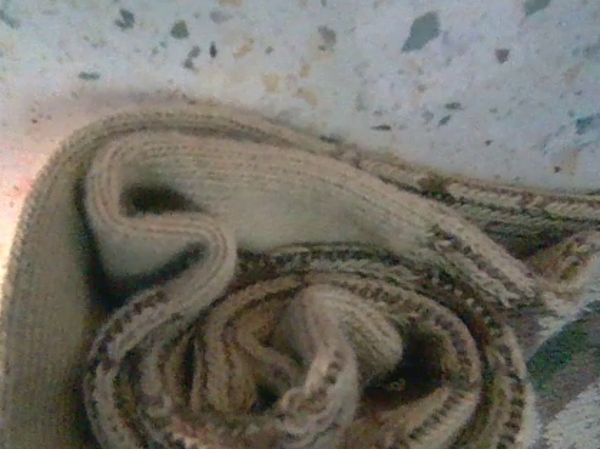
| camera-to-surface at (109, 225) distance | 6.3 centimetres |
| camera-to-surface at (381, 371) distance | 7.5 centimetres |
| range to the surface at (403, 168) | 7.1 centimetres |
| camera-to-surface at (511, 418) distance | 6.9 centimetres |
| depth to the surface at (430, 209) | 7.1 centimetres |
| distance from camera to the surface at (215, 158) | 6.3 centimetres |
